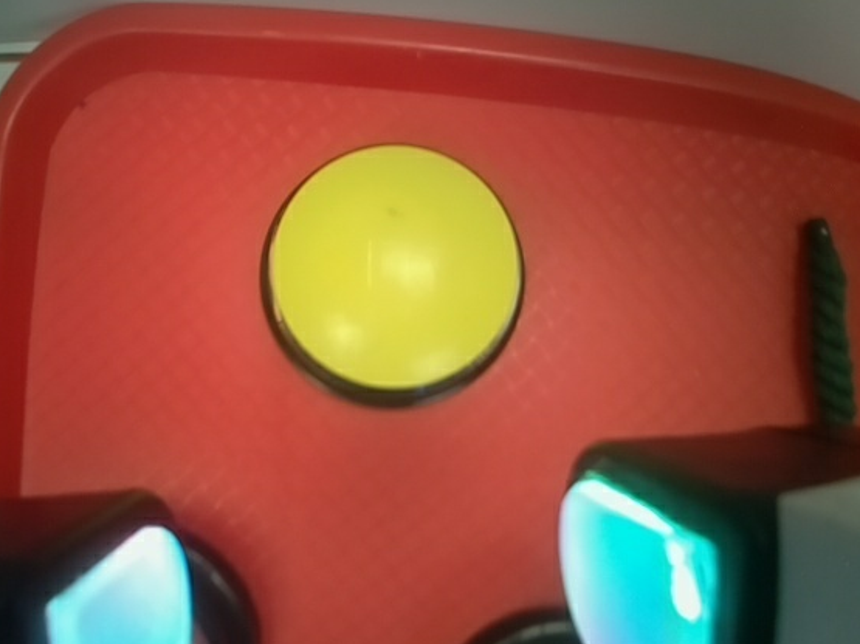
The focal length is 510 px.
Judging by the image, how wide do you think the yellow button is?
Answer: 2.8 in
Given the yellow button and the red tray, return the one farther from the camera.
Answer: the red tray
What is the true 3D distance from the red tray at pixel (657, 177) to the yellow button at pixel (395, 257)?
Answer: 4.3 in
